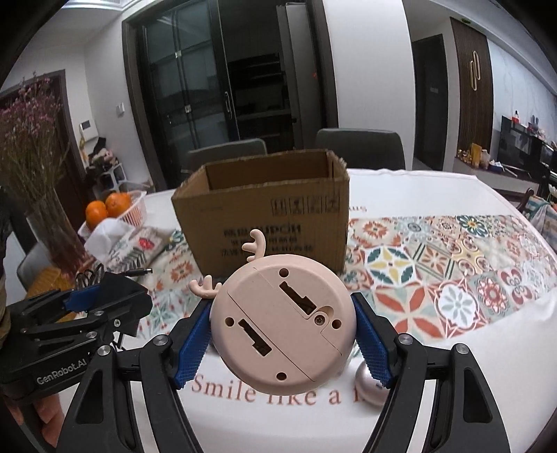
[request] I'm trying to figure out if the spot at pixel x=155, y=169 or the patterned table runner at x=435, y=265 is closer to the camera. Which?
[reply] Pretty sure it's the patterned table runner at x=435, y=265.
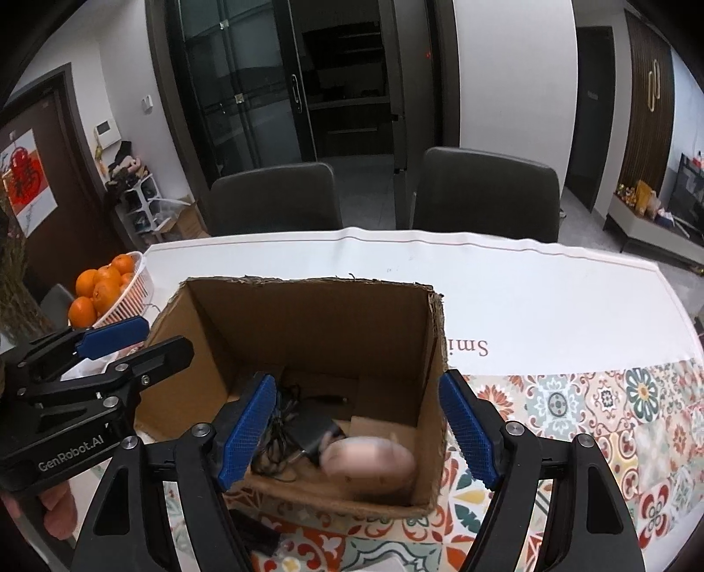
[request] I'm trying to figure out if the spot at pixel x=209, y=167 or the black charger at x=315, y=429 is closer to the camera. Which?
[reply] Pretty sure it's the black charger at x=315, y=429.
